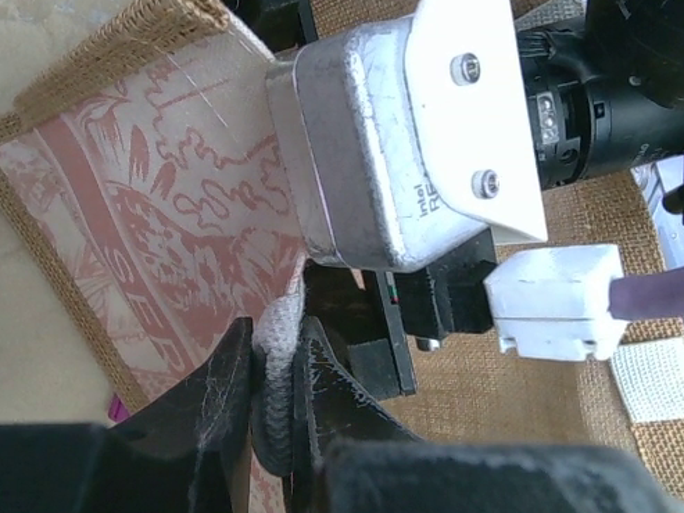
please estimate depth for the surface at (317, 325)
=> 13.8 centimeters
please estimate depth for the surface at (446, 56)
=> 11.7 centimeters
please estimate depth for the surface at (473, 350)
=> 31.3 centimeters
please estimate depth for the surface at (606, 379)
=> 24.9 centimeters
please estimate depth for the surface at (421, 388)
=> 34.9 centimeters
